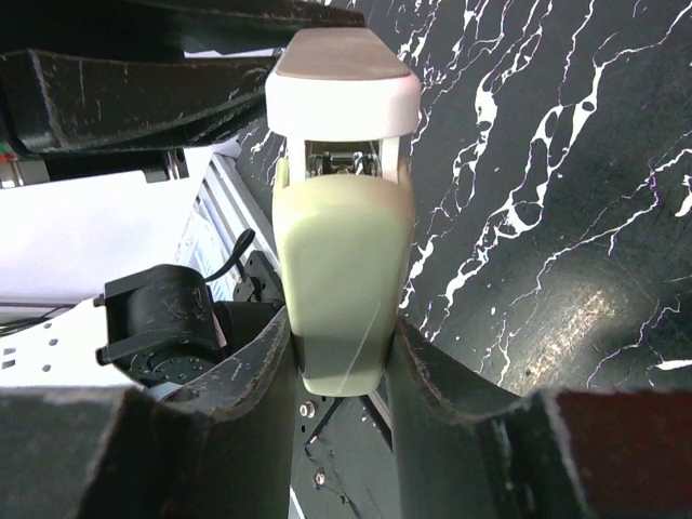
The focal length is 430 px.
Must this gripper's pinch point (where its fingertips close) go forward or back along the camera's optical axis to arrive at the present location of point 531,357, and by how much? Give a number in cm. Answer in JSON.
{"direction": "forward", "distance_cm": 8.1}

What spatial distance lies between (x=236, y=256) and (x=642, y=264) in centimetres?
34.2

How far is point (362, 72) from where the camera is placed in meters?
0.09

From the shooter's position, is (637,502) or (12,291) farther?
(12,291)

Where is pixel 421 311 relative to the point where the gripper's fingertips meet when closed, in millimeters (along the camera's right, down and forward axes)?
(50, 13, 142)

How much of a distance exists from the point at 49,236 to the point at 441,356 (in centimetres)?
63.1

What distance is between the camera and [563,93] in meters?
0.23

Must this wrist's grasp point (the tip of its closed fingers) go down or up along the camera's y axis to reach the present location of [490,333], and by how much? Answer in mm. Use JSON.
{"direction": "down", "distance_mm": 22}

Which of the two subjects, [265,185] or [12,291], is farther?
[12,291]

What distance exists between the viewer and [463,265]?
10.59 inches

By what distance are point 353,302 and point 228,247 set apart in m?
0.45

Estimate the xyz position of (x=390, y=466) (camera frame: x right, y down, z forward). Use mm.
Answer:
(28, 141, 294)

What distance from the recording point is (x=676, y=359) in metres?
0.18

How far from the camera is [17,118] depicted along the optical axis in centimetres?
9.8

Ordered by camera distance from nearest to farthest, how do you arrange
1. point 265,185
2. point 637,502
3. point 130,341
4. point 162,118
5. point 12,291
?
1. point 637,502
2. point 162,118
3. point 130,341
4. point 265,185
5. point 12,291

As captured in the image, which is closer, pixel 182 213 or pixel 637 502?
pixel 637 502

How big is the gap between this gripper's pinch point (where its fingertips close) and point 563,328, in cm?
13.4

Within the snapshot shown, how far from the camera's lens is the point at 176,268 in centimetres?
32.7

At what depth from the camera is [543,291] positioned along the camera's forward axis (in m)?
0.23

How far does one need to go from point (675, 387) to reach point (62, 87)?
9.63 inches

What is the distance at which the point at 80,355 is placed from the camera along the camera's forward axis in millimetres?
290

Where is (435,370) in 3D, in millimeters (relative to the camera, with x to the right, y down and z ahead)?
(18, 22, 88)

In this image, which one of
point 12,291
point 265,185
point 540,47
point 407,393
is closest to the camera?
point 407,393

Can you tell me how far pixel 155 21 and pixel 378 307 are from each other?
0.11 m

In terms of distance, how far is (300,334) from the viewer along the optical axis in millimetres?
113

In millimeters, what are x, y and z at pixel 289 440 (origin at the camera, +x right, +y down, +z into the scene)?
(-17, 49, 118)

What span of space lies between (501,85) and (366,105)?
0.22 metres
